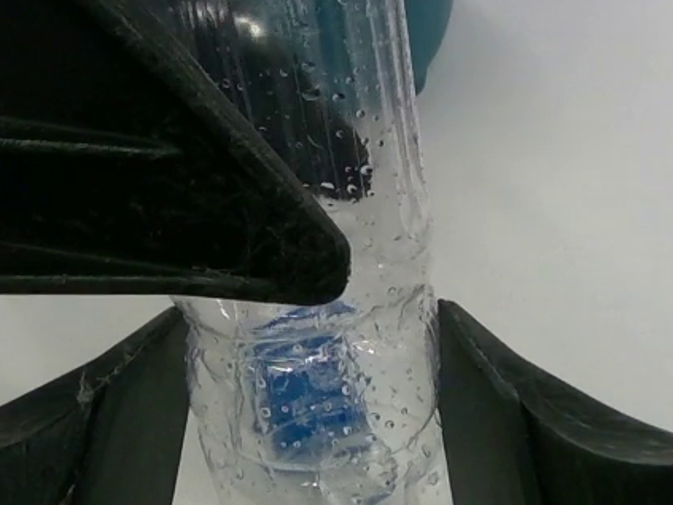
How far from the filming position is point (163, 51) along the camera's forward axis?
97mm

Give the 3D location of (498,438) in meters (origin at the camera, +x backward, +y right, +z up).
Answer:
(-0.085, 0.022, -0.025)

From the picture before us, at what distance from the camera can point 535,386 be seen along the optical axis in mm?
95

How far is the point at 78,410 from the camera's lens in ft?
0.289

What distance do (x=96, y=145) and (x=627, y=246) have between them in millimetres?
434

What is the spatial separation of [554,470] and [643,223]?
44.8 centimetres

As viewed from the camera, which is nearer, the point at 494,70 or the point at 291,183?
the point at 291,183

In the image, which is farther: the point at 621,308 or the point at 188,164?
the point at 621,308

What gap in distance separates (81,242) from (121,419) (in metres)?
0.030

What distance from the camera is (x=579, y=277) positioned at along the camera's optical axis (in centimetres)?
44.5

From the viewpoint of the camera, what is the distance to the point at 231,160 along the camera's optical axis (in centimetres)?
10.3

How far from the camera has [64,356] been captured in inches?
17.87

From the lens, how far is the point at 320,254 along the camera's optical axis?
109 millimetres

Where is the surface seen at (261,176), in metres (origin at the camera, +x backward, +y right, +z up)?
(-0.105, -0.012, 0.013)

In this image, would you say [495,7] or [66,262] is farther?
[495,7]

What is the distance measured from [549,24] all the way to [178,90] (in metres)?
0.535

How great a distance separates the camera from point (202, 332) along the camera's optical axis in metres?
0.142
